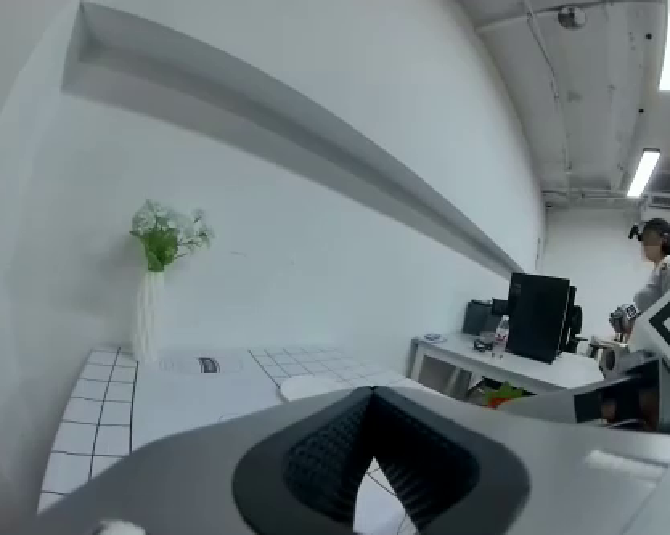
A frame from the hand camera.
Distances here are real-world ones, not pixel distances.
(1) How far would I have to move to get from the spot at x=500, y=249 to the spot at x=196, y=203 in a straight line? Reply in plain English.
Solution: The distance separating the spot at x=500, y=249 and the spot at x=196, y=203 is roughly 205.7 centimeters.
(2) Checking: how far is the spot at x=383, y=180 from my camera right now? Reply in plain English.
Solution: The camera's distance to the spot at x=383, y=180 comes out to 99.7 centimeters.
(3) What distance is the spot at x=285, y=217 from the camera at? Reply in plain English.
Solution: From the lens, the spot at x=285, y=217 is about 75.6 centimeters away.
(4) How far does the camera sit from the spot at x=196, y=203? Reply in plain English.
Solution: Looking through the camera, the spot at x=196, y=203 is about 59.8 centimeters away.
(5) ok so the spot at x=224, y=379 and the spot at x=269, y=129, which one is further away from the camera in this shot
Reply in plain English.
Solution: For the spot at x=224, y=379 versus the spot at x=269, y=129, the deeper object is the spot at x=269, y=129.
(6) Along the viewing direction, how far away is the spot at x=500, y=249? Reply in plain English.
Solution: From the viewpoint of this photo, the spot at x=500, y=249 is 171.9 centimeters away.
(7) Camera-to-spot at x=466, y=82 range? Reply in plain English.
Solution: The camera is separated from the spot at x=466, y=82 by 113.3 centimeters.
